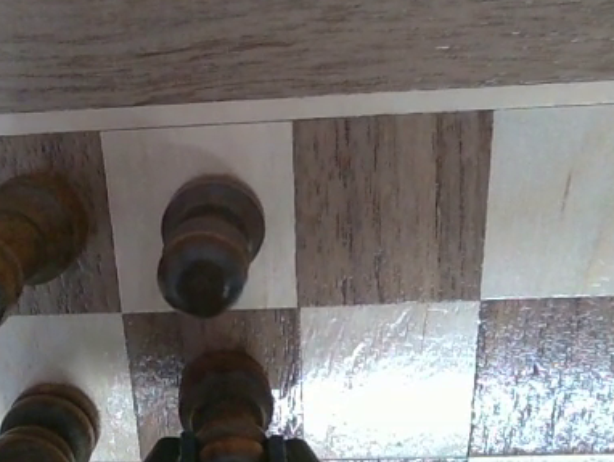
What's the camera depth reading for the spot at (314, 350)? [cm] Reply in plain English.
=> Approximately 10.7 centimetres.
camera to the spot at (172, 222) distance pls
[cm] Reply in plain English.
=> About 9.0 centimetres from the camera.
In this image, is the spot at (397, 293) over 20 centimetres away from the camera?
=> No
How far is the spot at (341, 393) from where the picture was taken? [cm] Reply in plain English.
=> Close to 11.0 centimetres.
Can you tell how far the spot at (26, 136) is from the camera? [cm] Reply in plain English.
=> Approximately 9.3 centimetres.
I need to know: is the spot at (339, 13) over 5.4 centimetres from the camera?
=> Yes
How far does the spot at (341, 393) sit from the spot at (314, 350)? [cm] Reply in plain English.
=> That's roughly 1.0 centimetres.
